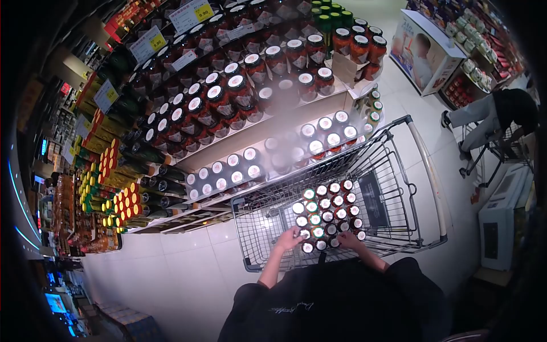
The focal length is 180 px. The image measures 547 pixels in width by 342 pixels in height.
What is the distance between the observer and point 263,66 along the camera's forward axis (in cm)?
51.8

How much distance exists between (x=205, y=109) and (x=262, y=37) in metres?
0.328

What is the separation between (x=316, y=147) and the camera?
0.640m

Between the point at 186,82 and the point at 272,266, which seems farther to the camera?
the point at 186,82

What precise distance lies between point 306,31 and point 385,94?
1.550 metres

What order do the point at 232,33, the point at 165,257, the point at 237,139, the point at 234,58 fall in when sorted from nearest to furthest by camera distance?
the point at 232,33 < the point at 234,58 < the point at 237,139 < the point at 165,257

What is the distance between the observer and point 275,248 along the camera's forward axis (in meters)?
0.550

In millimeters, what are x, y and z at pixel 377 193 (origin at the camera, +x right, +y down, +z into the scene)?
(442, 123, 704)

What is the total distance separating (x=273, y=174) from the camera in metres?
0.758

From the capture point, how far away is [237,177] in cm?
67.0

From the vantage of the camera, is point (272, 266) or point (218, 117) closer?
point (272, 266)

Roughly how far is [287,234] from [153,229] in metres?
1.322

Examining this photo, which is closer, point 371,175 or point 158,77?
point 158,77

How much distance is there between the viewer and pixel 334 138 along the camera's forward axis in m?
0.629

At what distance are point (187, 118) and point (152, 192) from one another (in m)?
0.507

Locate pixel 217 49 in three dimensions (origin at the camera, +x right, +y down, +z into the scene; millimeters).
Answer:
(-229, -426, 507)

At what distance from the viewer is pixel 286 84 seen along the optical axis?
21.80 inches

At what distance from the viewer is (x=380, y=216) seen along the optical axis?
0.691m

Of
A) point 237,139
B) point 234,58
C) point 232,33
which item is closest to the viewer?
point 232,33

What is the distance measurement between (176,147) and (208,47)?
1.338 feet

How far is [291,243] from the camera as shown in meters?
0.592

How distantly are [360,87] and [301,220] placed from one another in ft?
2.302

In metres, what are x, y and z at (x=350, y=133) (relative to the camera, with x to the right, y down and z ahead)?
(0.266, -0.125, 0.621)
